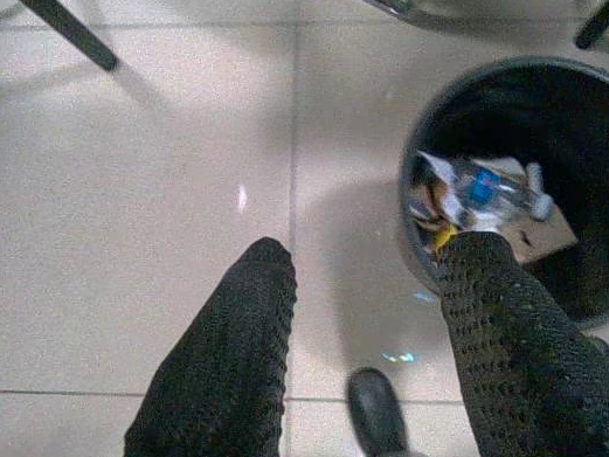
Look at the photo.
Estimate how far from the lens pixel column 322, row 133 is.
Its depth is about 66.3 cm.

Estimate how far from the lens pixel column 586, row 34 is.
Its depth is about 62.3 cm.

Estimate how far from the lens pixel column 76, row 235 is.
Its depth is about 68.2 cm.

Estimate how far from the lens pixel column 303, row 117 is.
Its depth is about 66.8 cm.

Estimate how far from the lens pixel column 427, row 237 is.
Its depth is about 51.3 cm.

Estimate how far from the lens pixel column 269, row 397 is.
Its depth is about 6.6 cm.

